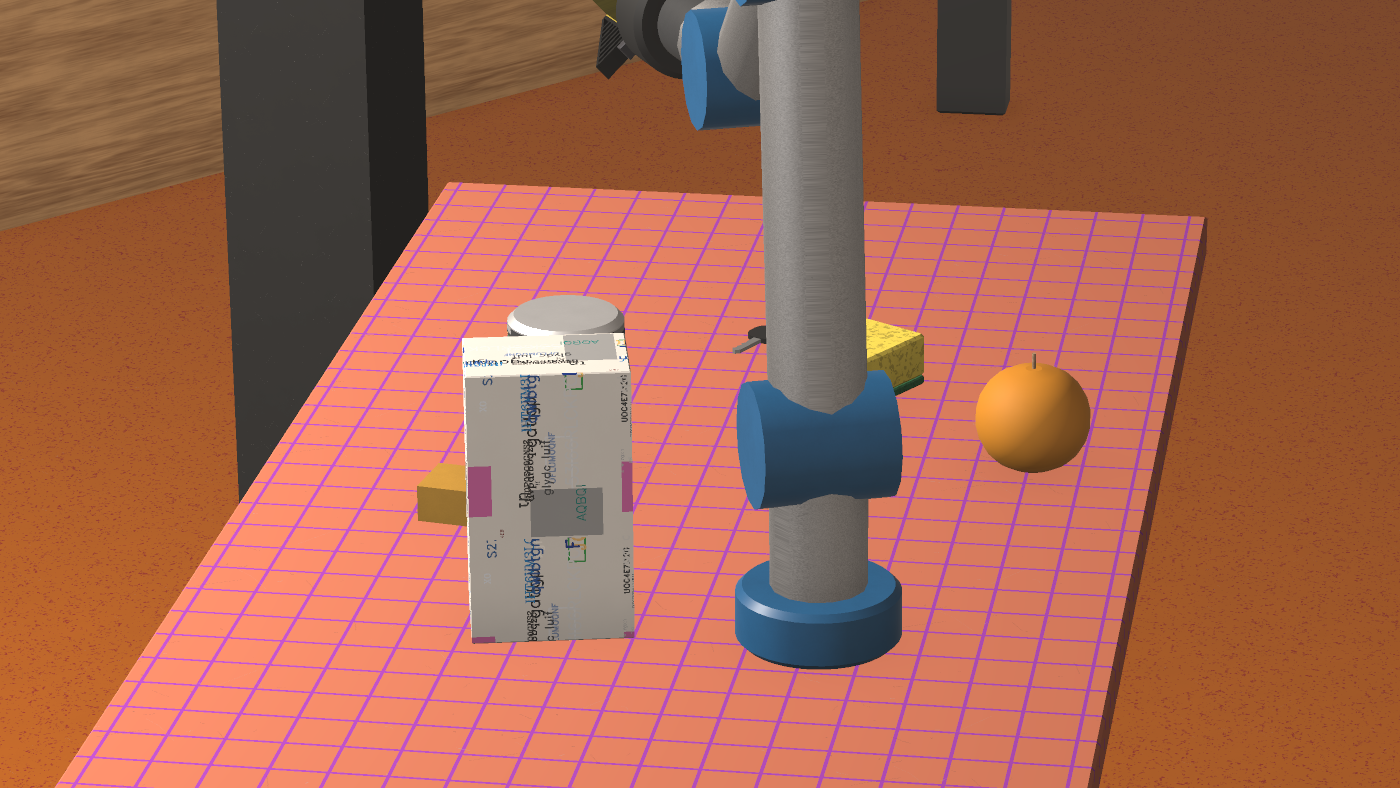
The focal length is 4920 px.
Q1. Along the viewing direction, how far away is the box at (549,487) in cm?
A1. 286 cm

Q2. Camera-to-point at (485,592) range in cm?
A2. 288 cm

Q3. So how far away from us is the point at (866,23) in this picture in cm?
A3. 667 cm

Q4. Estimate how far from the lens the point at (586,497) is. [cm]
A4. 287 cm

